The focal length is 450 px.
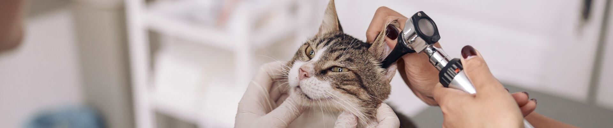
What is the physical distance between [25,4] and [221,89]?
65cm

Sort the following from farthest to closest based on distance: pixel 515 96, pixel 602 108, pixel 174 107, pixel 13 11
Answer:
pixel 174 107 → pixel 602 108 → pixel 13 11 → pixel 515 96

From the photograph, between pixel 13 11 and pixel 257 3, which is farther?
pixel 257 3

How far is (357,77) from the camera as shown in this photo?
0.55 m

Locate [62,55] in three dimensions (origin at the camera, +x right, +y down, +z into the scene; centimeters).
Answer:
(-106, -4, 194)

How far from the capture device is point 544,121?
685mm

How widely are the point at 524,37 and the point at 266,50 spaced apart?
87 centimetres

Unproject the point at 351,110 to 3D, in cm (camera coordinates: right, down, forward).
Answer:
(6, 6, 56)

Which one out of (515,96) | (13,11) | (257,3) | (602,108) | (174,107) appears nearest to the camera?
(515,96)

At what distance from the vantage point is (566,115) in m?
0.97

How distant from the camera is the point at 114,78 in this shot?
1919mm

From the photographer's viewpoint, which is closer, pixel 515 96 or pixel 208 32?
pixel 515 96

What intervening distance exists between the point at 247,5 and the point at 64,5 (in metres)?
0.89

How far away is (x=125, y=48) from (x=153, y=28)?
340mm

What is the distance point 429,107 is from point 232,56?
2.78 feet

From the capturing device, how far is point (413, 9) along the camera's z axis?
132 centimetres

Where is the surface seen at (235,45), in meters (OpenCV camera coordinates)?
(-0.23, -0.06, 1.42)

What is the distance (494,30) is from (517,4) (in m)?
0.10

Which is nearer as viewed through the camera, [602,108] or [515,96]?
[515,96]

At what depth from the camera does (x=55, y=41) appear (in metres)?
1.86

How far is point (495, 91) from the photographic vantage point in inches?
18.0

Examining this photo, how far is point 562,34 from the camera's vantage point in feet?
4.76

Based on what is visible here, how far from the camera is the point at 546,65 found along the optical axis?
1.53m
